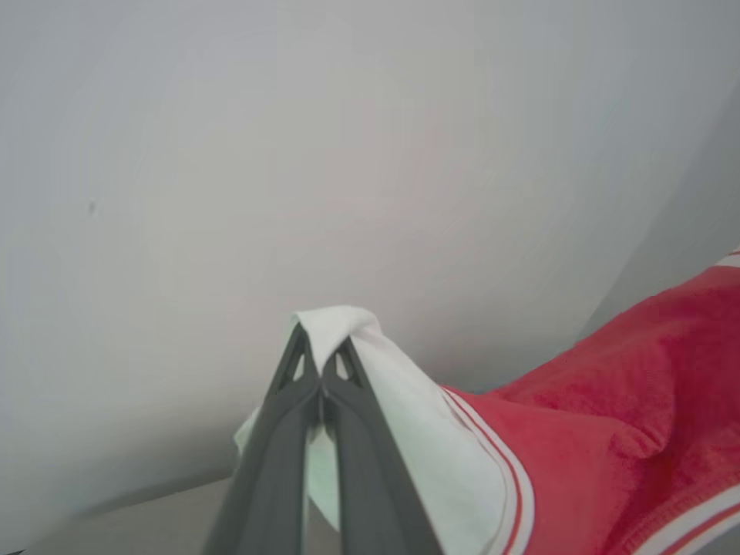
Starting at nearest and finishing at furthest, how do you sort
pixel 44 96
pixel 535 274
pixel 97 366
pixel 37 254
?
pixel 44 96, pixel 37 254, pixel 97 366, pixel 535 274

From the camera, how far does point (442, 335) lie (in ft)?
1.820

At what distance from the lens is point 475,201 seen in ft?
1.392

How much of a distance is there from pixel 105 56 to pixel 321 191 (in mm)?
189

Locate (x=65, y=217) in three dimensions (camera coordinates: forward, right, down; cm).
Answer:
(27.6, -24.7, -4.8)

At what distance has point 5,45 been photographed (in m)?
0.201

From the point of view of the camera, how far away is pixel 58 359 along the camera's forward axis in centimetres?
34.4

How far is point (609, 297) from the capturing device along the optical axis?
66.6cm

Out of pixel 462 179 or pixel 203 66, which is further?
pixel 462 179

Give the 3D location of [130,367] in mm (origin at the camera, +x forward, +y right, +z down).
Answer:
(383, -259, 98)

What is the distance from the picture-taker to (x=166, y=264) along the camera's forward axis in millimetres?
335

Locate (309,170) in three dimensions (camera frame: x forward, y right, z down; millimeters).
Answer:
(327, -53, -94)

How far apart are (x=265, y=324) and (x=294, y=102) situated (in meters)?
0.241

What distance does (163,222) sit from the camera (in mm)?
308

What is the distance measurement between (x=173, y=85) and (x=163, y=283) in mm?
183

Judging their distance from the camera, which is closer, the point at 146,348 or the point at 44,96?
the point at 44,96

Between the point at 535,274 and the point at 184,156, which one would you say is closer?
the point at 184,156

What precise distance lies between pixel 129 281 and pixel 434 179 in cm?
31.3

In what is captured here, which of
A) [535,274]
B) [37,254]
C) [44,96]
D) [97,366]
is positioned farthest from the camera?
[535,274]

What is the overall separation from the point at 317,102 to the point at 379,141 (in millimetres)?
68

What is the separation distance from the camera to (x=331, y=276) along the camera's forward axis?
41.3 centimetres

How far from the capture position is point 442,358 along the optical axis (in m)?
0.594
